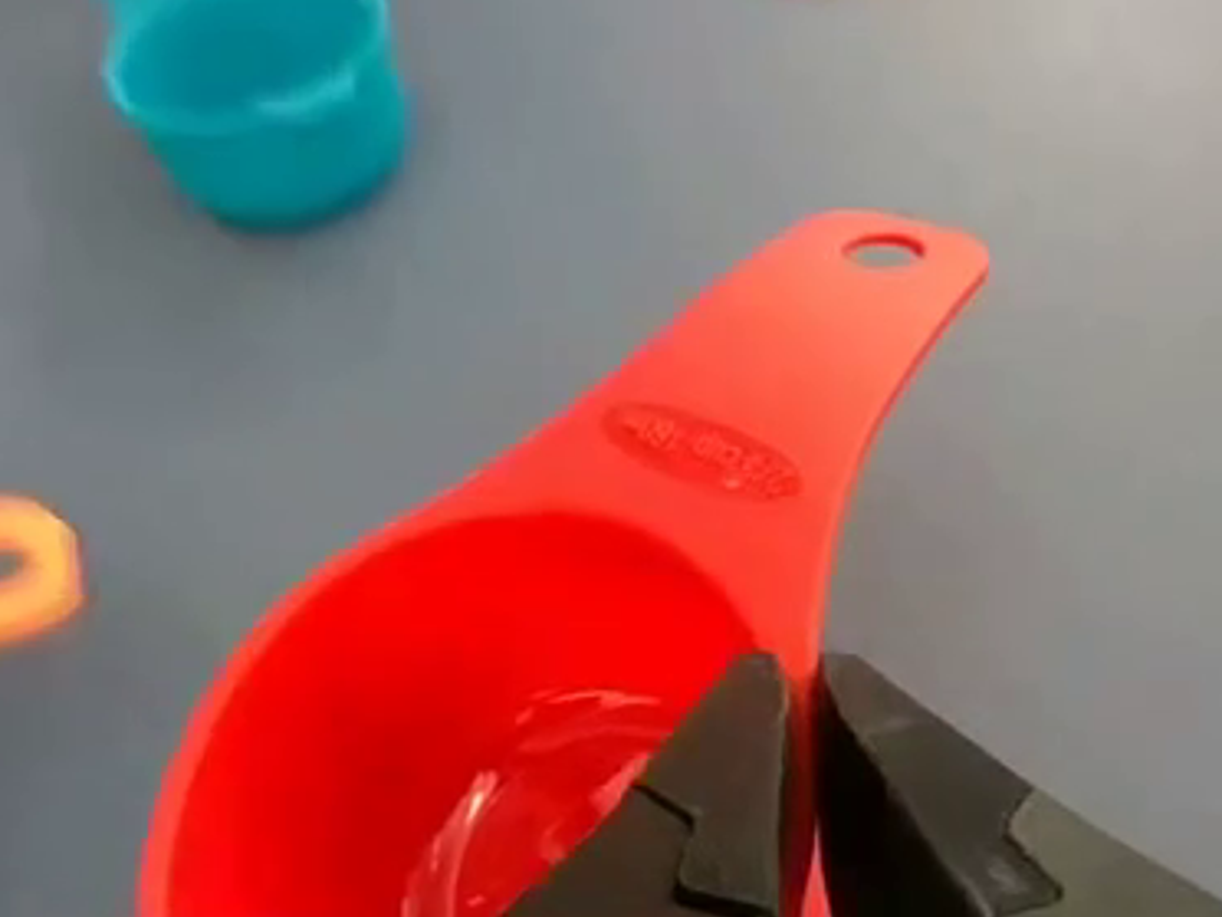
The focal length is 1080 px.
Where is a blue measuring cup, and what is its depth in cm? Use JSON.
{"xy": [248, 129], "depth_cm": 25.4}
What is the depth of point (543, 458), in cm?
13.2
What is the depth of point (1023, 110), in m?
0.291
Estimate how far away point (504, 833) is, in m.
0.135
